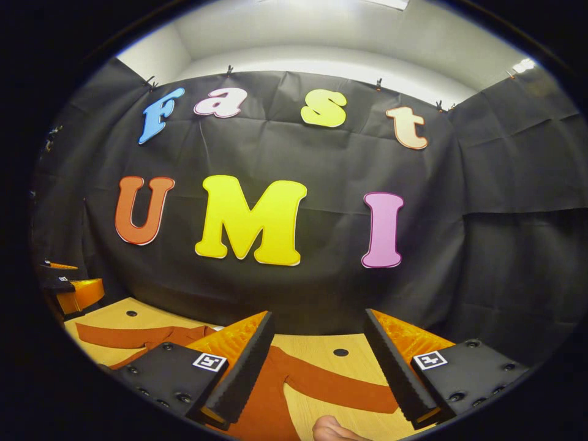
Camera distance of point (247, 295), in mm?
Measured from the camera, point (247, 295) is 622 mm away.
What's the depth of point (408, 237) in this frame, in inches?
From the viewpoint of this photo, point (408, 237) is 26.0 in away.
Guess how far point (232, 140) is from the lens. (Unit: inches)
The z-distance from the camera to point (232, 140) is 25.7 in.
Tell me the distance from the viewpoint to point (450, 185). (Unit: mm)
Point (450, 185) lies at roughly 691 mm from the camera.
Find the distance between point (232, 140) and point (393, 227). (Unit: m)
A straight line from point (232, 140) to point (393, 227) would be 0.703 m long.
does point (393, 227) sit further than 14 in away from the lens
Yes
